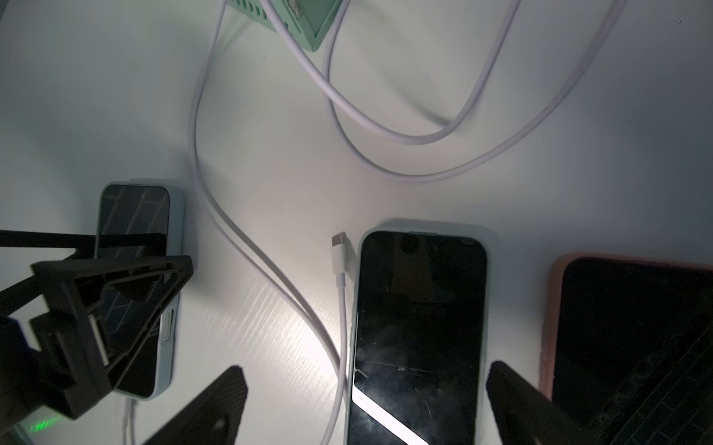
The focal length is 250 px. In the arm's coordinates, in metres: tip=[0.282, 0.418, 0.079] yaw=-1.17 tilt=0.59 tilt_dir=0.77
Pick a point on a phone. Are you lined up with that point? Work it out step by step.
Phone: pixel (417, 366)
Where the gripper would land: (382, 328)
Gap right in the picture ≈ 0.020 m
Gap up in the picture ≈ -0.019 m
Picture right, in the arm's axes = (cos(yaw), sin(yaw)) = (cos(-1.17), sin(-1.17)) = (0.390, -0.921)
Picture up, in the arm's axes = (-sin(yaw), cos(yaw)) = (0.921, 0.390)
Move = gap right × picture right + gap up × picture up = 0.020 × (0.390, -0.921) + (-0.019) × (0.921, 0.390) = (-0.010, -0.026) m
Target = tip + move = (0.282, 0.418) + (-0.010, -0.026) = (0.272, 0.392) m
Length of the move = √((-0.010)² + (-0.026)²) = 0.028 m
Lined up (within 0.02 m)? 0.028 ≥ 0.02, so no
